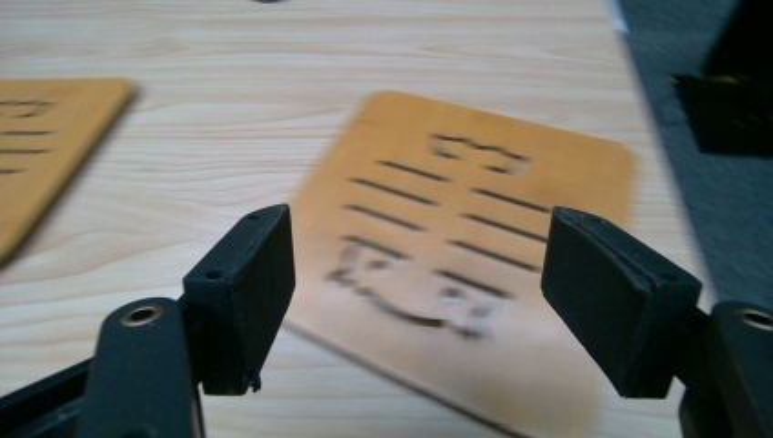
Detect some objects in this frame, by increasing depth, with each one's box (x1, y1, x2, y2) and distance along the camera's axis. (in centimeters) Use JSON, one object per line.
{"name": "black object", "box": [0, 204, 295, 438], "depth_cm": 6.5}
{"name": "black object", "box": [541, 208, 773, 438], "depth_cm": 8.3}
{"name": "orange square board", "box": [288, 93, 634, 436], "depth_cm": 17.3}
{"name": "orange square board", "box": [0, 78, 131, 265], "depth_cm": 23.1}
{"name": "black object", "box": [675, 0, 773, 157], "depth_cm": 106.4}

